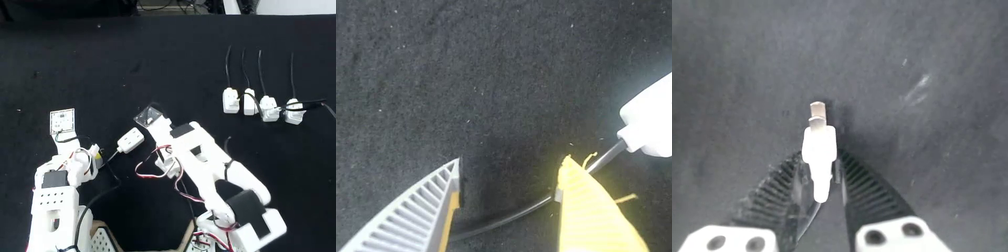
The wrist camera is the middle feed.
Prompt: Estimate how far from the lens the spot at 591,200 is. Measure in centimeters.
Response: About 10.0 cm

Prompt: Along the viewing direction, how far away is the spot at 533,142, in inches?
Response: About 5.9 in

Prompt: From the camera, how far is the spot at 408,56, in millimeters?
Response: About 145 mm

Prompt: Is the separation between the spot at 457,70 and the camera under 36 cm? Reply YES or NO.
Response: YES

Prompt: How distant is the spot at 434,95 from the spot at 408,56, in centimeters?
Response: About 2.3 cm

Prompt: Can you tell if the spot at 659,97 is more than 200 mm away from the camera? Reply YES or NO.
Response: NO

